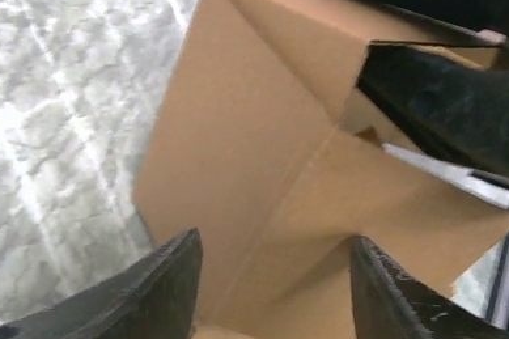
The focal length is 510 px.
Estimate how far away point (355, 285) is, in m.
0.143
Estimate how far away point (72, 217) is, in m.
0.194
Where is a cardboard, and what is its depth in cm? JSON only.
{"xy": [264, 159], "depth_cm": 14.7}
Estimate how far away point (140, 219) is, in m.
0.211
